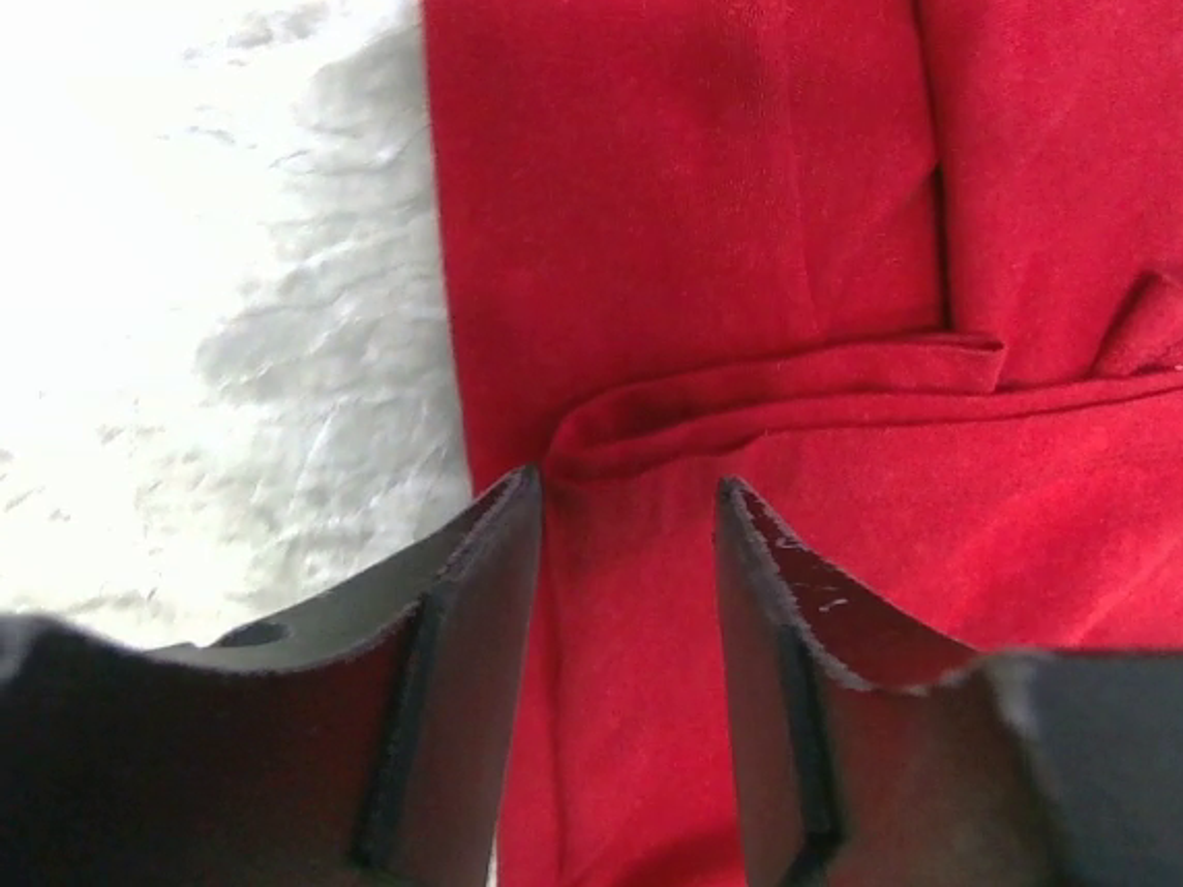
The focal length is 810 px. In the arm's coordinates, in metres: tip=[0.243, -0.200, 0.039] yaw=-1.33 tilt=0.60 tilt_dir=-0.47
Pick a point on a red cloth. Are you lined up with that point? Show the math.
Red cloth: pixel (894, 213)
Spot straight below the gripper: (592, 446)
Gap right in the image ~ 0.066 m
Gap up in the image ~ 0.043 m
Image right, in the arm's axes = (cos(yaw), sin(yaw)) = (cos(-1.33), sin(-1.33)) = (0.238, -0.971)
Image up, in the arm's axes = (-sin(yaw), cos(yaw)) = (0.971, 0.238)
Move = gap right * image right + gap up * image up = 0.066 * (0.238, -0.971) + 0.043 * (0.971, 0.238) = (0.057, -0.054) m
Target = tip + move = (0.243, -0.200) + (0.057, -0.054) = (0.300, -0.254) m
Distance to move = sqrt(0.057**2 + (-0.054)**2) = 0.079 m
Lined up (within 0.02 m)? 0.079 >= 0.02, so no
